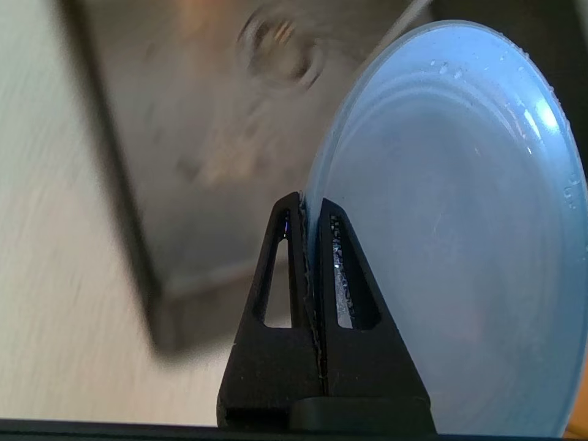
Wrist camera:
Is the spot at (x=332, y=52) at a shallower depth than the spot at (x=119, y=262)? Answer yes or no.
no
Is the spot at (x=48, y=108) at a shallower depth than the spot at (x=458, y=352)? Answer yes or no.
no
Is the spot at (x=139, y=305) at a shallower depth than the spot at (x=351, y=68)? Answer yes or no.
yes
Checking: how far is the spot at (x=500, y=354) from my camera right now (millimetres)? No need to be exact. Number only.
201
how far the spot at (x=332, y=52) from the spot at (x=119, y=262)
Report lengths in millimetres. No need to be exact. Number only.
410
